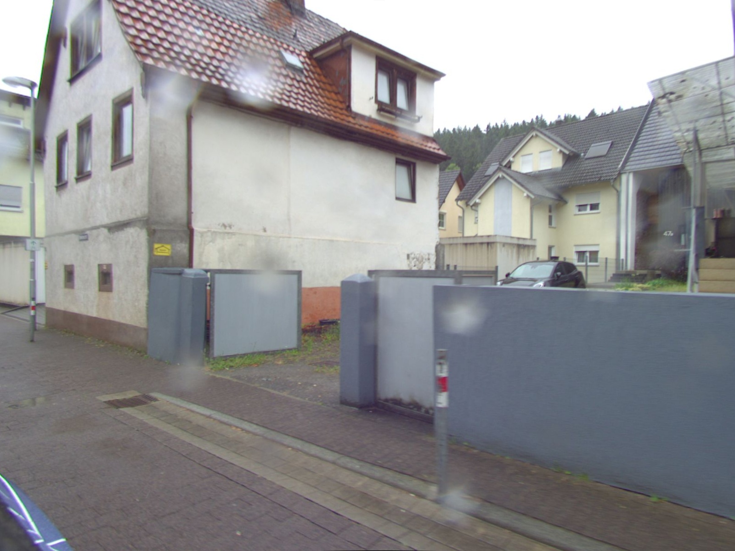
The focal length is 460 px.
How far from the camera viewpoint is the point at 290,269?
1039 centimetres

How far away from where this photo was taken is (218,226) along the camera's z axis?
364 inches

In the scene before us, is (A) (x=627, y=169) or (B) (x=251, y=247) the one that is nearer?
(B) (x=251, y=247)

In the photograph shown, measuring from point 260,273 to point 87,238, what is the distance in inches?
161

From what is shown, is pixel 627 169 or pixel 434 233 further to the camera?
pixel 627 169

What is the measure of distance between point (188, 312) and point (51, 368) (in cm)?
243

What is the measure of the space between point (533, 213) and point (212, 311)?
69.4 feet

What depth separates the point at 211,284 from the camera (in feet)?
25.8

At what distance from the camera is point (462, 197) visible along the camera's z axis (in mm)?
32303

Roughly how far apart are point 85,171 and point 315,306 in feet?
20.8

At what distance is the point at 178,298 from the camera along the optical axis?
7678mm

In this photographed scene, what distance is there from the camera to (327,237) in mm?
11177

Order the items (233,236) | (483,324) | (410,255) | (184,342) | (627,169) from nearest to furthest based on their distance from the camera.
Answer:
(483,324)
(184,342)
(233,236)
(410,255)
(627,169)

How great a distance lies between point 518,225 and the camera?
85.8 ft

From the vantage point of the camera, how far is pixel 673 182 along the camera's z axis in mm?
23470

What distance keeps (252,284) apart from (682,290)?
59.5 ft

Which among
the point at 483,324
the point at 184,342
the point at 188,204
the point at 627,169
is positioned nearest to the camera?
the point at 483,324

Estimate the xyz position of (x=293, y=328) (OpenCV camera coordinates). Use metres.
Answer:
(-1.42, 1.00, 8.90)

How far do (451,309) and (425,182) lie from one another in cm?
1024

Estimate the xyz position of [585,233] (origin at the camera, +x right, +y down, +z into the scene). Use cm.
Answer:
(1276, -242, 2630)

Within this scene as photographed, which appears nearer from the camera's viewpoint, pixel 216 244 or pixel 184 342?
pixel 184 342

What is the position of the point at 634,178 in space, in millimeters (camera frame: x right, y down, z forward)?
(14597, -5153, 24541)

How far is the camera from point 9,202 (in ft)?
81.2
